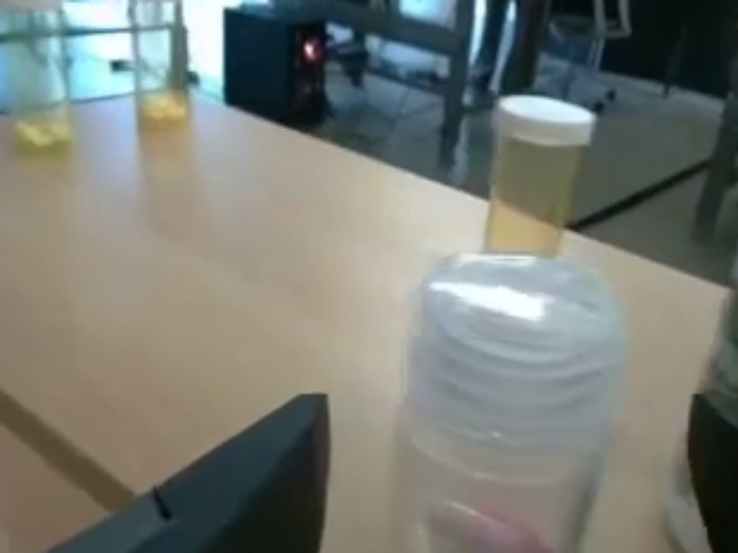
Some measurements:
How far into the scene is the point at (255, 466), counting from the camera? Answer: 0.08 meters
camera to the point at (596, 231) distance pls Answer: 2.79 meters
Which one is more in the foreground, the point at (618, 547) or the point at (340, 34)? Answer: the point at (618, 547)
